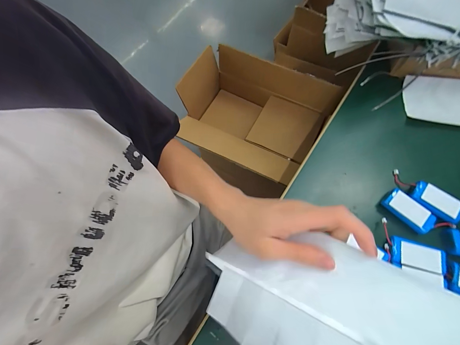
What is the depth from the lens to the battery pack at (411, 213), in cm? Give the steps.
Edges: (386, 193), (432, 228)
Actual size across the line of sight ≈ 8.8 cm
Size in pixels = √((432 - 386)² + (228 - 193)²) = 58 px
Focal length ≈ 220 px
Distance = focal length × actual size / size in pixels = 220 × 8.8 / 58 = 33.4 cm
